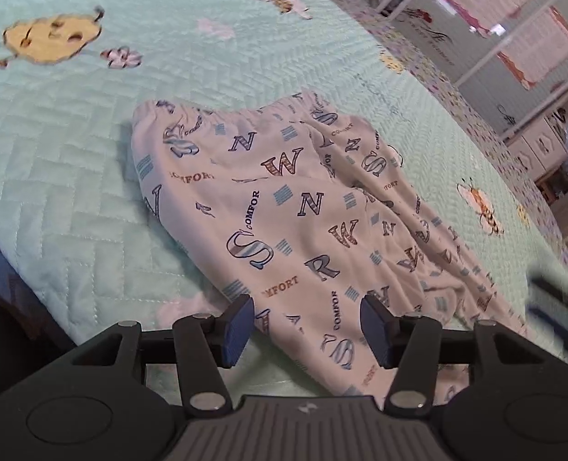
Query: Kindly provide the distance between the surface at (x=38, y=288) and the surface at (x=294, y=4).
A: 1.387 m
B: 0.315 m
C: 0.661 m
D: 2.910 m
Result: C
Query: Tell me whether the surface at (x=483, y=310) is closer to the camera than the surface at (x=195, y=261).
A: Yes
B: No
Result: B
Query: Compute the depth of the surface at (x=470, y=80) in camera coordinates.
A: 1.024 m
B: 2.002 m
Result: B
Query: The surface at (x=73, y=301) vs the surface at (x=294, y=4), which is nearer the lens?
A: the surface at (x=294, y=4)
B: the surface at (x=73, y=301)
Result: B
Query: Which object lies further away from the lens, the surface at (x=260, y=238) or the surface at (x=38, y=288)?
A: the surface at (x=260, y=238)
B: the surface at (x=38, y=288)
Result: A
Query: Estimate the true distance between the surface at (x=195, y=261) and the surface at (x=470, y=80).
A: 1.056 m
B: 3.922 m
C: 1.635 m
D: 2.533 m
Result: D
